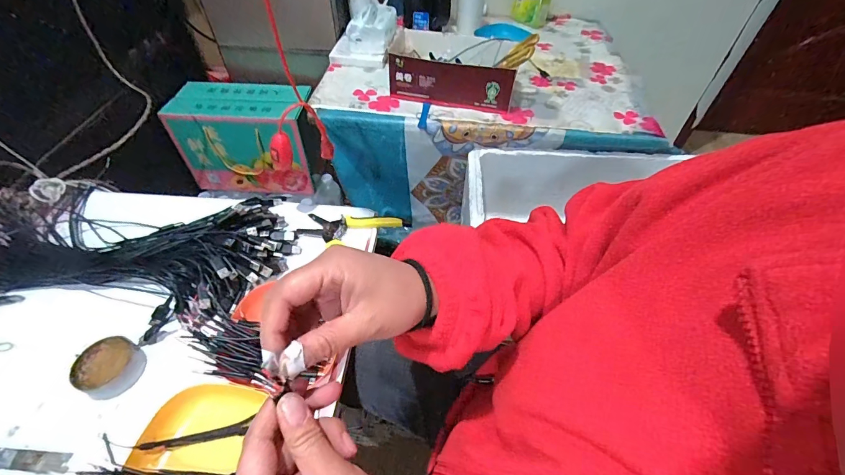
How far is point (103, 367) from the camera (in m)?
0.423
